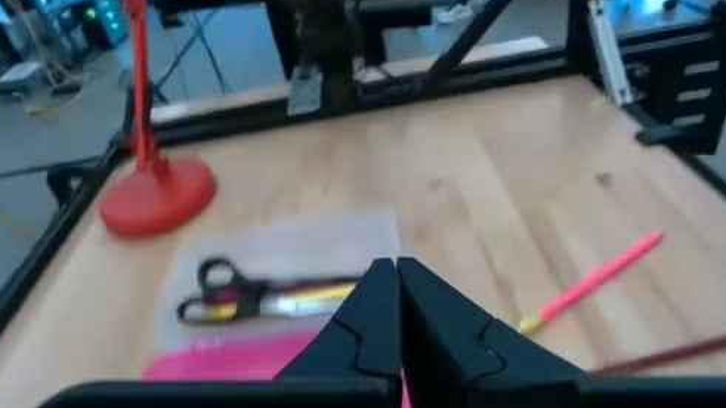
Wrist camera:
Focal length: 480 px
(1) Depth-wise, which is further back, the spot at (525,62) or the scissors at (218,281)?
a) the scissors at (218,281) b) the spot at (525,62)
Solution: b
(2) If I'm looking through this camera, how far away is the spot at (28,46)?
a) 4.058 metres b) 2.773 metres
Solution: a
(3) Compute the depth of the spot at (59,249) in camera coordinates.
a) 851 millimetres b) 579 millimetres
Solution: b
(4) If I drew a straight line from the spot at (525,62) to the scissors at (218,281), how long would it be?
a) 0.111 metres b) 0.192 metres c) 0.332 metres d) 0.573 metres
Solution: d
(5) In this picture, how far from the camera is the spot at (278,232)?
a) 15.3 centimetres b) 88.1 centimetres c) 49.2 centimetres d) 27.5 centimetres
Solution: c
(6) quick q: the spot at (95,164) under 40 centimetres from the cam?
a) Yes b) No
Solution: b
